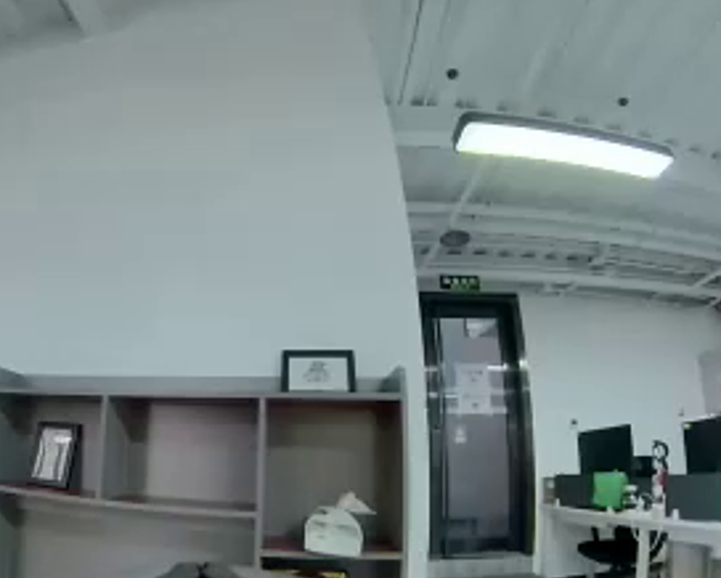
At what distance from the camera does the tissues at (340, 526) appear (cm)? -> The camera is separated from the tissues at (340, 526) by 59.8cm.
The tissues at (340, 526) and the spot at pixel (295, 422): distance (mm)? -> The tissues at (340, 526) and the spot at pixel (295, 422) sit about 247mm from each other.
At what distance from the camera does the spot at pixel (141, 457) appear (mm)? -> The spot at pixel (141, 457) has a depth from the camera of 697mm.
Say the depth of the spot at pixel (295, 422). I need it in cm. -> The spot at pixel (295, 422) lies at roughly 78.8cm from the camera.
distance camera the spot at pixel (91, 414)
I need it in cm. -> From where the picture was taken, the spot at pixel (91, 414) is about 71.2cm away.
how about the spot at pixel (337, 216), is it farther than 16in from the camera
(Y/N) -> Y
